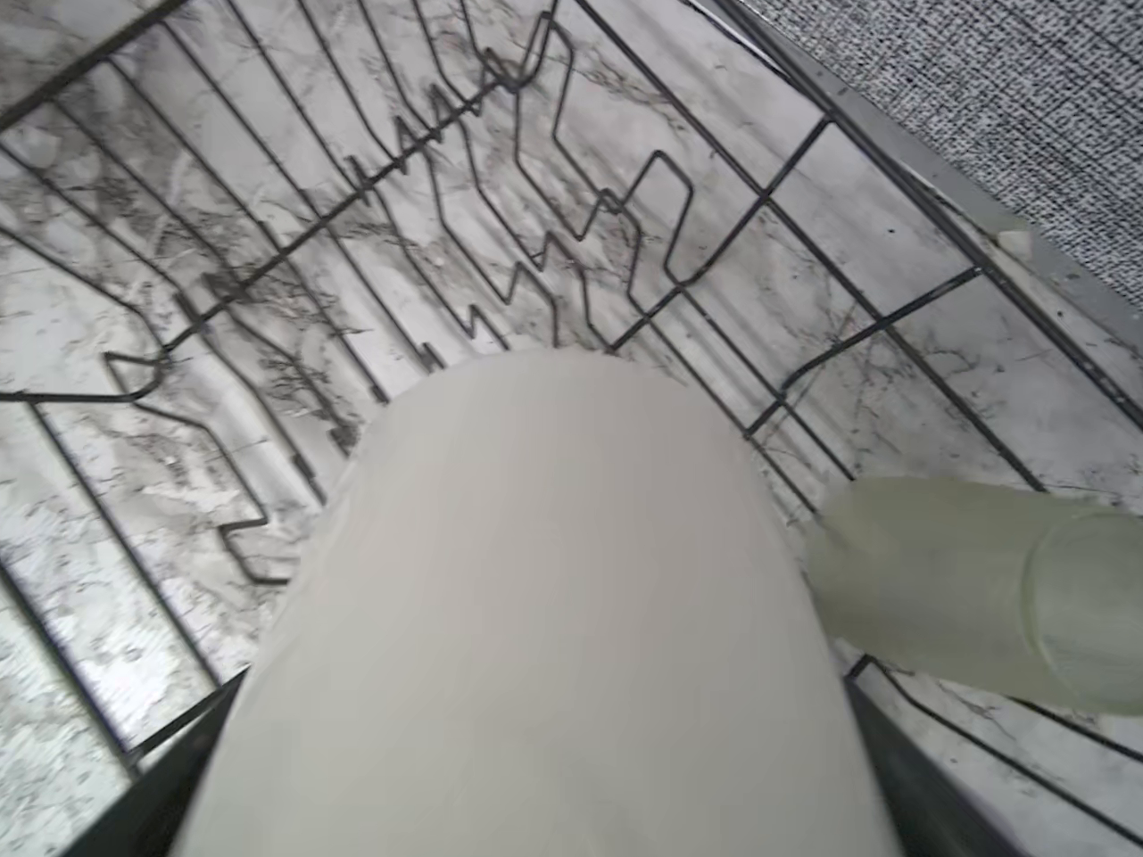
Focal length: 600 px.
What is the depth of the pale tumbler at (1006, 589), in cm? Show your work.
Real size ≈ 6.5 cm
Edges: (988, 691), (1024, 491)
Apparent size = √((1024 − 988)² + (691 − 491)²) = 203 px
Distance = focal length × real size ÷ apparent size = 600 × 6.5 ÷ 203 = 19.2 cm
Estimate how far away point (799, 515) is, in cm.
32.0
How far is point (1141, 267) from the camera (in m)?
0.354
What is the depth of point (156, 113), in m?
0.350
